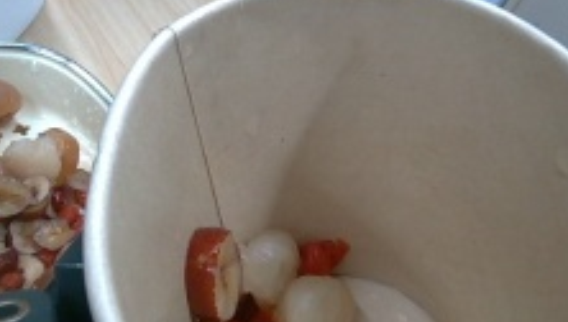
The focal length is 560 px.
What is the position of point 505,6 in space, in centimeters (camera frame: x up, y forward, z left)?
(41.0, 145.6, -58.8)

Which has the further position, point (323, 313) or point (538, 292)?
point (323, 313)

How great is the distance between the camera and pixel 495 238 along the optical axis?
0.116m

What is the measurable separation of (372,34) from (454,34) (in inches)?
0.61

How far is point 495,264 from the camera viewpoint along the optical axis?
0.388ft

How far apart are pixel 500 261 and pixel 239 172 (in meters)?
0.059

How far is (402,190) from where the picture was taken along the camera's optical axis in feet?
0.452

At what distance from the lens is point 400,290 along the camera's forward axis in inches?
6.27

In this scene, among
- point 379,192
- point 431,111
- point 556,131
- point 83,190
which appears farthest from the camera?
point 83,190

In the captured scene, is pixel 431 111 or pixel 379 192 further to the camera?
pixel 379 192

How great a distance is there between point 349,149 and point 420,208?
0.077ft

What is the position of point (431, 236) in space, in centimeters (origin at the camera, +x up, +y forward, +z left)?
(-1.9, 14.0, -3.8)

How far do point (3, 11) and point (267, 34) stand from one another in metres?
0.364

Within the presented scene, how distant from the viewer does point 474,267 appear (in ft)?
0.418

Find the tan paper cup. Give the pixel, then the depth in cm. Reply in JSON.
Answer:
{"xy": [400, 205], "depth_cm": 14.2}

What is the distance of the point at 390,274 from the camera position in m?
0.159

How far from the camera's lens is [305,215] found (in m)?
0.155

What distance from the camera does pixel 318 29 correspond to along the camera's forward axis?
0.335 feet
